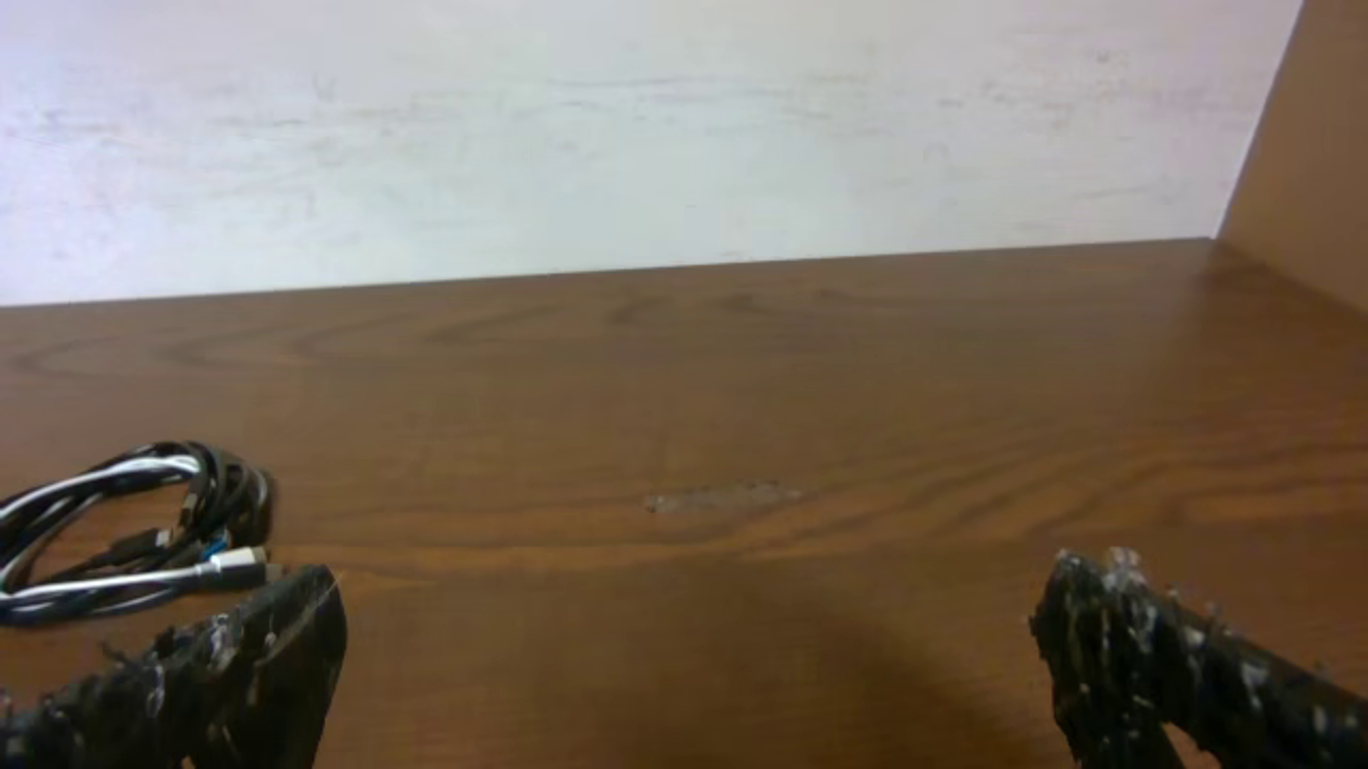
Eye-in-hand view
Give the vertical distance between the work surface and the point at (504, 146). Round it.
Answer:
4in
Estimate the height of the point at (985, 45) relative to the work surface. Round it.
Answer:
7in
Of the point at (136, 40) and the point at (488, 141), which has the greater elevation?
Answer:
the point at (136, 40)
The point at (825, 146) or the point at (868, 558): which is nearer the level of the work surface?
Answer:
the point at (868, 558)
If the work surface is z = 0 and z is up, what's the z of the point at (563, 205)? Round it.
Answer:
2in
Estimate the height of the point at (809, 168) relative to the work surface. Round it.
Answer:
3in
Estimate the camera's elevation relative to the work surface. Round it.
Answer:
10in
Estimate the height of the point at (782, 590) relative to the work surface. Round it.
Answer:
0in
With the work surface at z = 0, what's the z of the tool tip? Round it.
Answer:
7in
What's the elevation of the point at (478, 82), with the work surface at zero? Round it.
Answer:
6in
